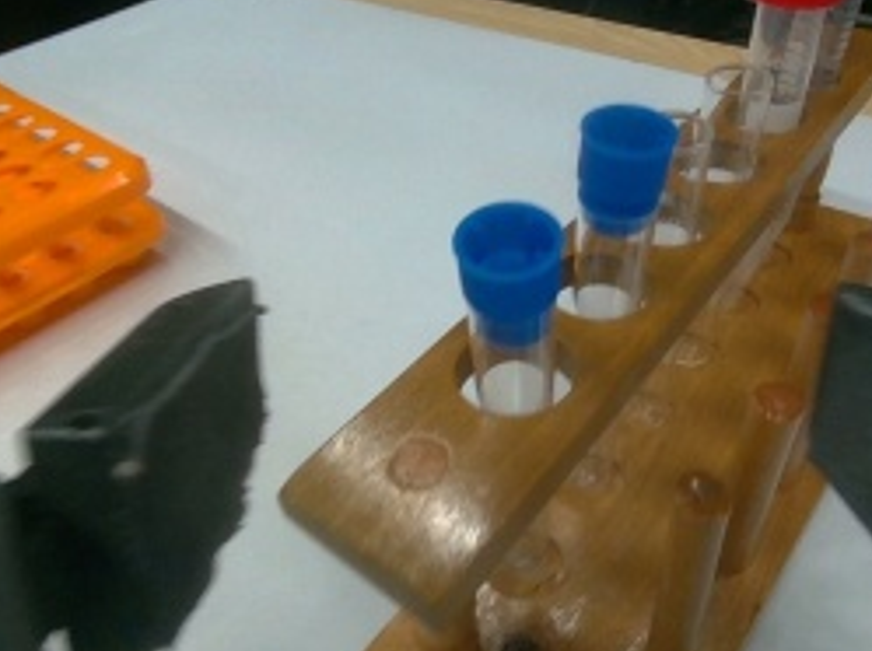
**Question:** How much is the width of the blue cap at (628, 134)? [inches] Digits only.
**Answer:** 0.6

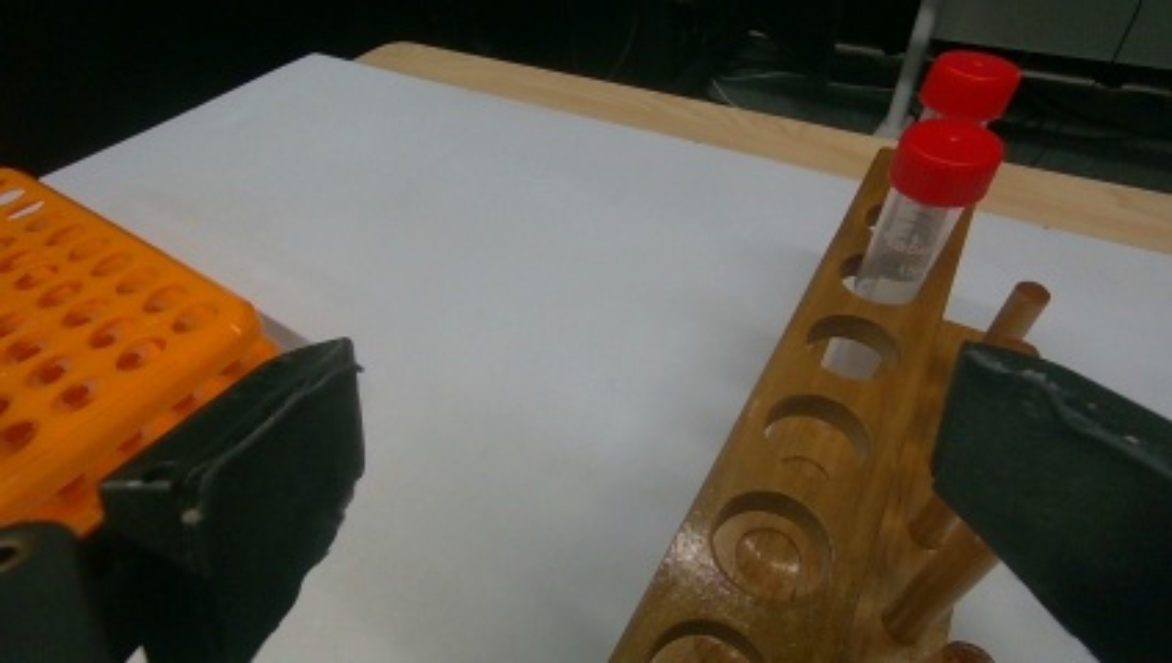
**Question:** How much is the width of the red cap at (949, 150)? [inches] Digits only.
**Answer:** 0.8

